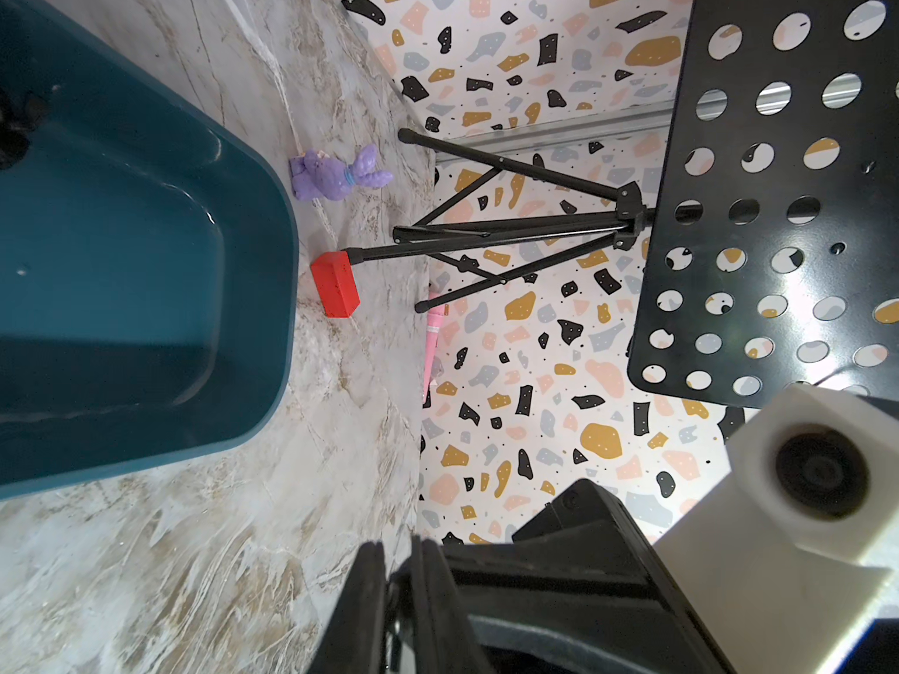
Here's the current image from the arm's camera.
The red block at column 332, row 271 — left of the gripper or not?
Yes

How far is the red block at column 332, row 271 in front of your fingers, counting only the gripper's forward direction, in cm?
About 30 centimeters along the axis.

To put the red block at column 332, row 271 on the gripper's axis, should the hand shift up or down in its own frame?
Go down.

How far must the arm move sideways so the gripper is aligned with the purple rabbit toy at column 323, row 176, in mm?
65 millimeters left or so.

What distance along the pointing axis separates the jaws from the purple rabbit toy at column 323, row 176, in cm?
About 29 centimeters, forward only.

